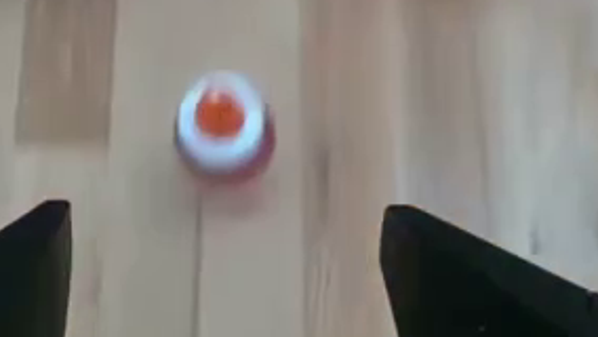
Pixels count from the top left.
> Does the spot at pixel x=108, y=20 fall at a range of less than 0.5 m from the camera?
Yep
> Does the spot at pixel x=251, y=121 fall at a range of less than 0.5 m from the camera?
Yep
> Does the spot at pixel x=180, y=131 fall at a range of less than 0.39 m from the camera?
Yep
